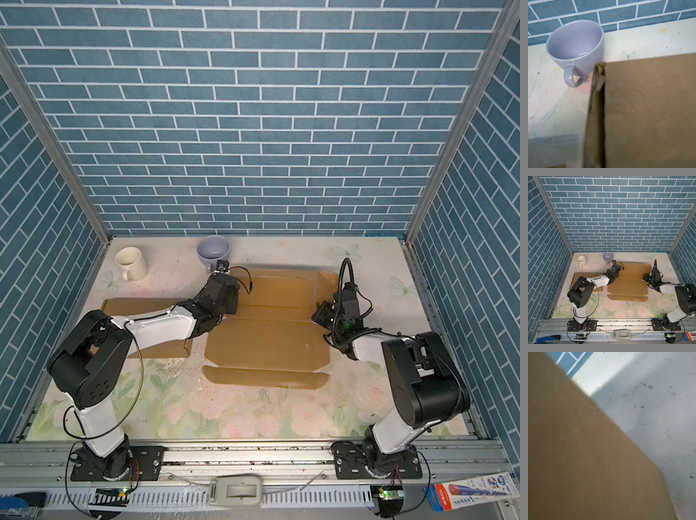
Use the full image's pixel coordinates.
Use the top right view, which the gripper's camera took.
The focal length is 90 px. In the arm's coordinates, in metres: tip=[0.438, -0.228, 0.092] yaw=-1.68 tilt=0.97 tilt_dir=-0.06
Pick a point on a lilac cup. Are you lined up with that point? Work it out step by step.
Lilac cup: pixel (575, 48)
Going straight down, the gripper lands at: (614, 146)
Error right in the picture ≈ -0.100 m
Error up in the picture ≈ 0.217 m
Picture right, in the arm's axes = (cos(yaw), sin(yaw)) = (cos(-1.68), sin(-1.68)) = (-0.109, -0.994)
Picture up, in the arm's axes = (-sin(yaw), cos(yaw)) = (0.994, -0.109)
Move = error right × picture right + error up × picture up = -0.100 × (-0.109, -0.994) + 0.217 × (0.994, -0.109) = (0.227, 0.076) m
Goal = tip + move = (0.438, -0.228) + (0.227, 0.076) = (0.665, -0.152) m
Distance to move = √(0.227² + 0.076²) = 0.239 m
Lined up (within 0.02 m)? 0.239 ≥ 0.02, so no
